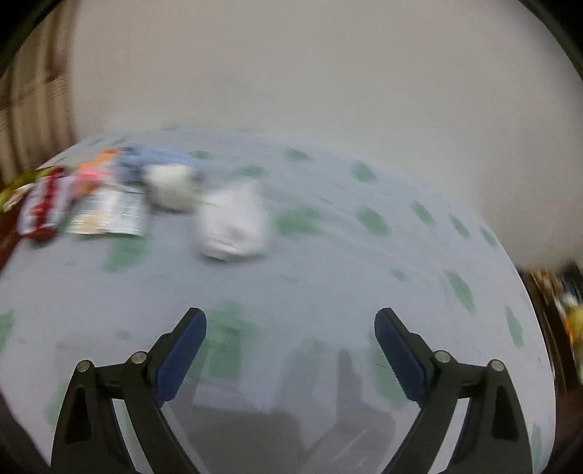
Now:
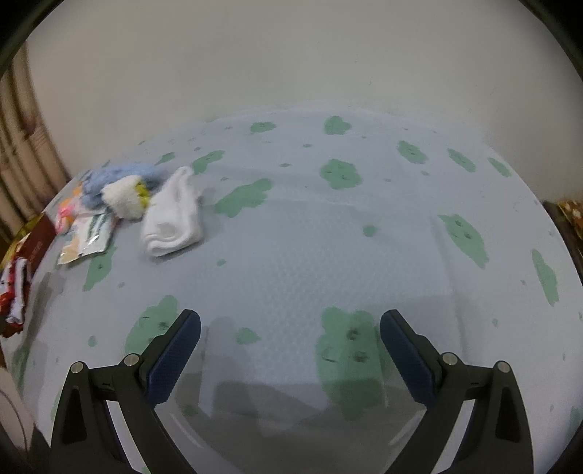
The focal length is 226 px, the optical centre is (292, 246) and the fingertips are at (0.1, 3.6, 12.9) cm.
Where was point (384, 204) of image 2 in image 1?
[405, 254]
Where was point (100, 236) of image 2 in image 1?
[131, 216]
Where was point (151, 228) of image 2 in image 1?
[213, 228]
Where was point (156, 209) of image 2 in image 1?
[221, 212]
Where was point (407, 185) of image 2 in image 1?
[421, 241]
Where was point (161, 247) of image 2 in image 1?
[225, 250]
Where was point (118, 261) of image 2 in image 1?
[158, 251]
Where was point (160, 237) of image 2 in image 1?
[221, 240]
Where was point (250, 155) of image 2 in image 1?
[291, 181]
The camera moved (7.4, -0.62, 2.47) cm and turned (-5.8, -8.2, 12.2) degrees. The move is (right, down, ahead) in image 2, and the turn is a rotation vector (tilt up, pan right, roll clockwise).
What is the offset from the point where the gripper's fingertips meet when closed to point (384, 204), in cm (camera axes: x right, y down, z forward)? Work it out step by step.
In image 1: (405, 254)
Lens distortion: too large to triangulate
Estimated depth ≈ 18.4 cm
Right of the camera ≈ 8.0 cm
Down from the camera ≈ -3.7 cm
Offset = (right, down, depth) - fingertips = (8.0, -3.7, 18.4) - (0.1, 3.6, 12.9) = (7.9, -7.3, 5.5) cm
Between the fingers? no
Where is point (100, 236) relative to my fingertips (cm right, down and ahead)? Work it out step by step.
In image 1: (131, 216)
Lens distortion: too large to triangulate
Estimated depth ≈ 17.7 cm
Right of the camera ≈ -20.9 cm
Down from the camera ≈ -1.1 cm
Offset = (right, down, depth) - fingertips = (-20.9, -1.1, 17.7) - (0.1, 3.6, 12.9) = (-21.0, -4.7, 4.8) cm
Between the fingers? no
